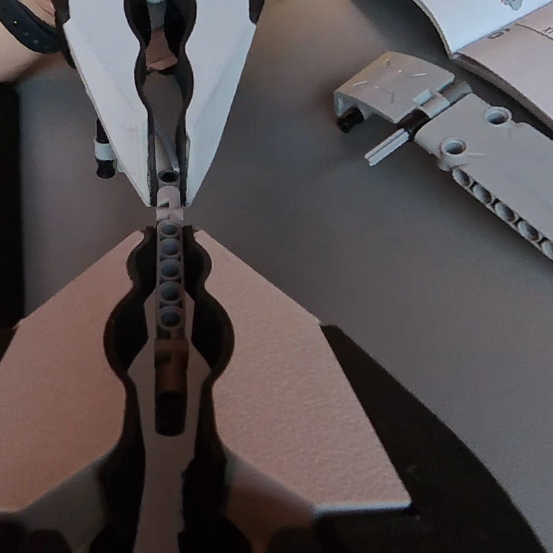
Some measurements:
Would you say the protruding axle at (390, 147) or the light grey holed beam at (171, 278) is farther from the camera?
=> The protruding axle
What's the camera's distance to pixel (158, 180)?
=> 6.0 inches
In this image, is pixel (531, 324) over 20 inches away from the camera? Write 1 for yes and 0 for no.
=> 0
